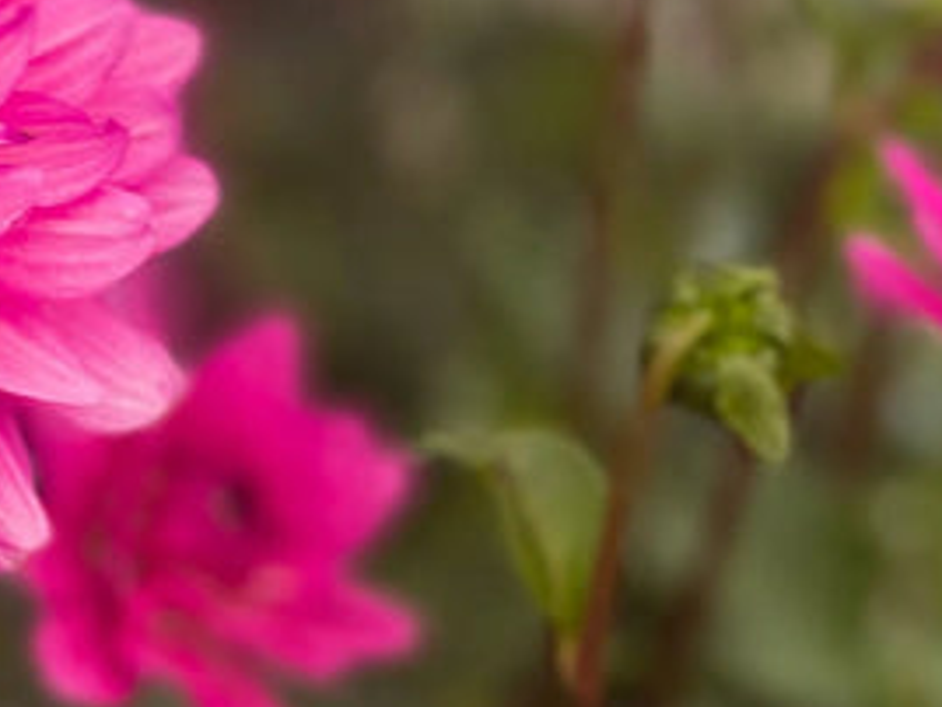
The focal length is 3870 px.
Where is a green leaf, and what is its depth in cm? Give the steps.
Pixel: (541, 509)
Endpoints: (502, 428), (583, 614)
Span in pixels = sqrt((583 - 502)**2 + (614 - 428)**2) = 203 px
True span ~ 2.5 cm
Depth = focal length * true span / span in pixels = 3870 * 2.5 / 203 = 47.7 cm
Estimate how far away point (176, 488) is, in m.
0.53
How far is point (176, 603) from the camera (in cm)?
50.5
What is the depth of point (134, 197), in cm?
42.6
